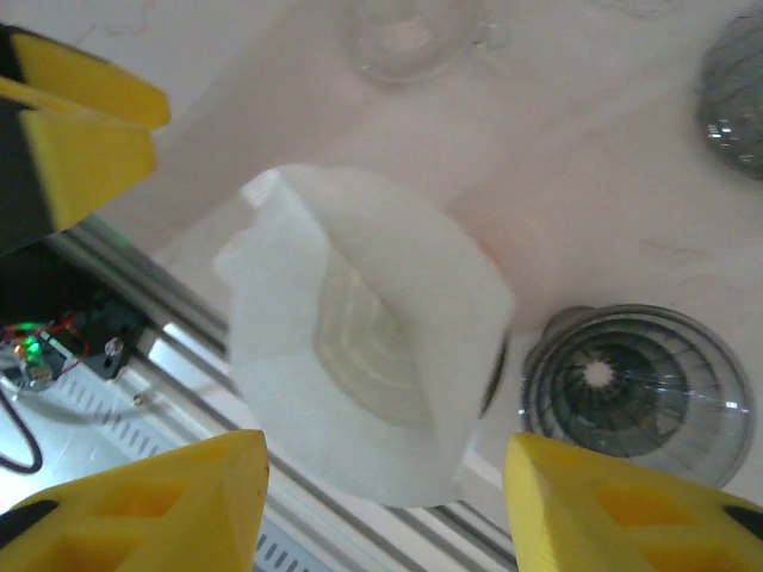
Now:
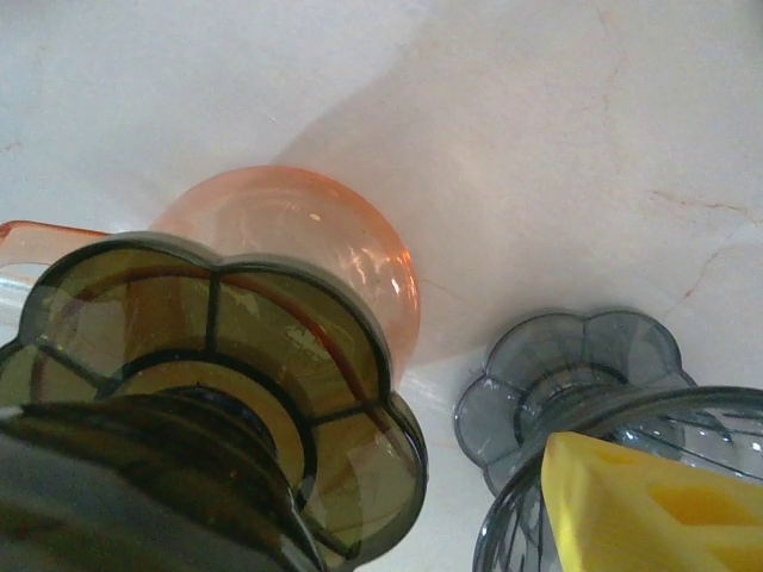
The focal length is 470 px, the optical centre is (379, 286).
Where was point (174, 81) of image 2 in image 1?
[385, 180]
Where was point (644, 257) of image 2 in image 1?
[641, 280]
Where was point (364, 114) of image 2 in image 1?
[478, 197]
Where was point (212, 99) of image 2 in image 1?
[402, 189]
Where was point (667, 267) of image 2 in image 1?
[656, 286]
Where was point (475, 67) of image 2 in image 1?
[537, 175]
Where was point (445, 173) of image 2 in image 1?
[520, 228]
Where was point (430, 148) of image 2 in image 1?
[513, 215]
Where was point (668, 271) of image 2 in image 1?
[657, 288]
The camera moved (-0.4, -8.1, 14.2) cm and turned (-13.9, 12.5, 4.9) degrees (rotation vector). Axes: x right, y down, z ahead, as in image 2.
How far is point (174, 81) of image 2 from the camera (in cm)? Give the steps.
In image 1: (385, 180)
Lens distortion: small
With the camera's turn undone = (385, 180) rotated by (13.9, -12.5, -4.9) degrees = (261, 50)
Parallax in x = 261 - 174 = 87 px
Pixels from centre = 261 - 379 = -118 px
Depth = (focal length · move right - pixels from centre · move ahead) / parallax = (470 · (-0.4) - (-118) · 14.2) / 87 = (-188 - (-1675.6)) / 87 = 1487.6 / 87 = 17.1 cm
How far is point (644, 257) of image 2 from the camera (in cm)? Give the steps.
In image 1: (641, 280)
Lens distortion: small
With the camera's turn undone = (641, 280) rotated by (13.9, -12.5, -4.9) degrees = (520, 152)
Parallax in x = 520 - 644 = -124 px
Pixels from centre = 520 - 379 = 141 px
Depth = (focal length · move right - pixels from centre · move ahead) / parallax = (470 · (-0.4) - 141 · 14.2) / (-124) = (-188 - 2002.2) / (-124) = -2190.2 / (-124) = 17.7 cm
